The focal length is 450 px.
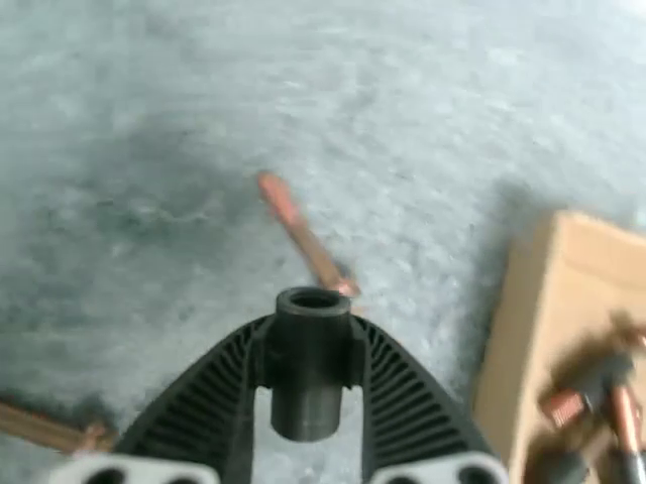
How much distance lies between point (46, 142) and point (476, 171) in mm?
210

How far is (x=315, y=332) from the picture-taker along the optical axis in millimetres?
112

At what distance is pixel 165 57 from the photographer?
22.4cm

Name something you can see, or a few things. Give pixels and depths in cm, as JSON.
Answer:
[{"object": "carpet", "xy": [152, 100], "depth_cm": 21.7}, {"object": "cardboard box", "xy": [524, 323], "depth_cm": 19.8}, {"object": "bolt", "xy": [302, 233], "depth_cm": 21.0}]

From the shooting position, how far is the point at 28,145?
199 millimetres

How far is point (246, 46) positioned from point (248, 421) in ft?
0.660

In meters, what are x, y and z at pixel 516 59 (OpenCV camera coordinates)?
(0.109, -0.110, 0.276)

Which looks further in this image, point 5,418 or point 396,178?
point 396,178

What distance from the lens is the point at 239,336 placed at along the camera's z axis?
0.116m

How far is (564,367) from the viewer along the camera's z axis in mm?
229

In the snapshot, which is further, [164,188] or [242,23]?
[242,23]

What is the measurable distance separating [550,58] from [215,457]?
0.973 ft

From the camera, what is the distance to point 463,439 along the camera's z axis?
0.082m

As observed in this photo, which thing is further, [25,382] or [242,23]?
[242,23]

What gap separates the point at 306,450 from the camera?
0.193 meters

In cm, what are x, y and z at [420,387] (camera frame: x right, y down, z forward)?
(1.8, 3.1, 9.8)

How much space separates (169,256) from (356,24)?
0.536ft

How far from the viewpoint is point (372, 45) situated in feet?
0.835
